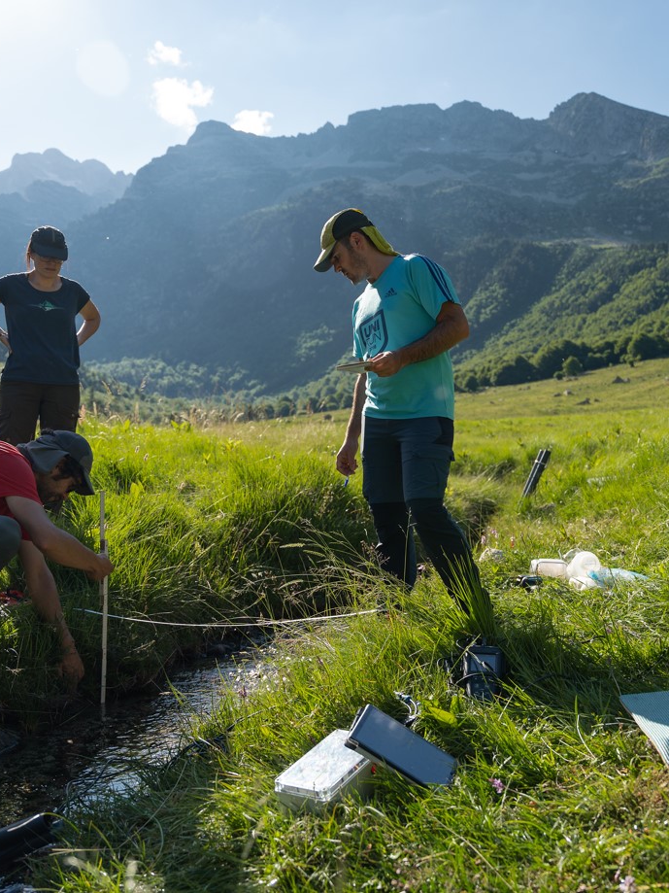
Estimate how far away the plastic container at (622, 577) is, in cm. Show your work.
Opposite edges: (594, 580), (647, 576)
Real size ≈ 32.5 cm
Size in the image = √((647 - 594)² + (580 - 576)²) = 53 px
Focal length ≈ 720 px
Distance = focal length · real size / size in the image = 720 · 32.5 / 53 = 441.5 cm
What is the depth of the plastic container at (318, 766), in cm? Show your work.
Opposite edges: (291, 809), (362, 754)
Real size ≈ 32.2 cm
Size in the image = √((362 - 291)² + (809 - 754)²) = 90 px
Distance = focal length · real size / size in the image = 720 · 32.2 / 90 = 257.6 cm
